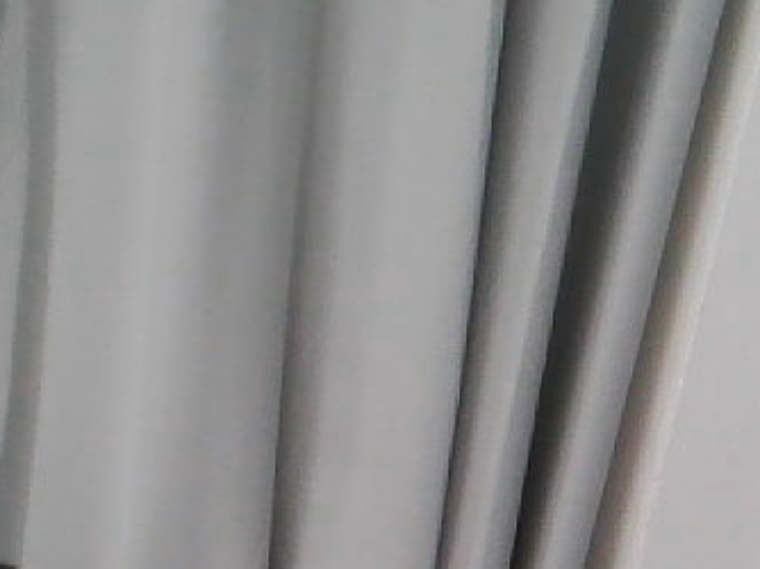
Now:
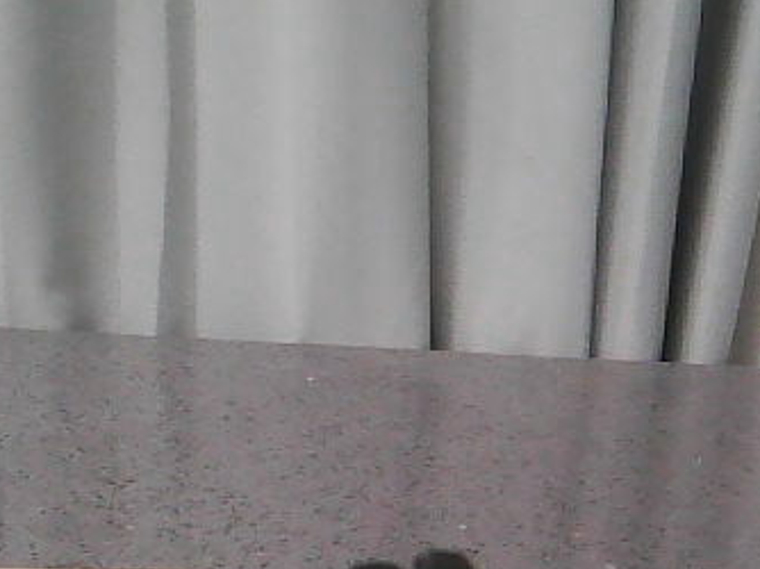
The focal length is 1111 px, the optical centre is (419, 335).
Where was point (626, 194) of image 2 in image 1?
[470, 505]
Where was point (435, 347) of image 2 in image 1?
out of view
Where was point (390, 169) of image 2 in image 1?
[237, 466]
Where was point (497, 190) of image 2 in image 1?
[344, 489]
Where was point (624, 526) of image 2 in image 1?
out of view
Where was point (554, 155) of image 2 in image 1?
[402, 464]
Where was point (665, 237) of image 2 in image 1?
[505, 546]
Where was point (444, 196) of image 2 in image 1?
[291, 490]
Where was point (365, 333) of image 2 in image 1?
out of view
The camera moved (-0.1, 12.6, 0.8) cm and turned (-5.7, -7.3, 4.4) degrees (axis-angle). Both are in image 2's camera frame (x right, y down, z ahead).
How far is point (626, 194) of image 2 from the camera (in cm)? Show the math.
Same point in image 1: (470, 505)
Lens distortion: small
With the camera's turn undone = (470, 505) rotated by (5.7, 7.3, -4.4) degrees = (621, 385)
Disparity in y = 385 - 194 = 191 px
Pixels from centre = 385 - 335 = 50 px
Depth = (focal length * move down - pixels from centre * move ahead) / disparity = (1111 * 12.6 - 50 * 0.8) / 191 = (13998.6 - 40) / 191 = 13958.6 / 191 = 73.1 cm
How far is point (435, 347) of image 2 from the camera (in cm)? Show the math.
Same point in image 1: out of view, so can't triangulate
Depth ≈ 78.0 cm
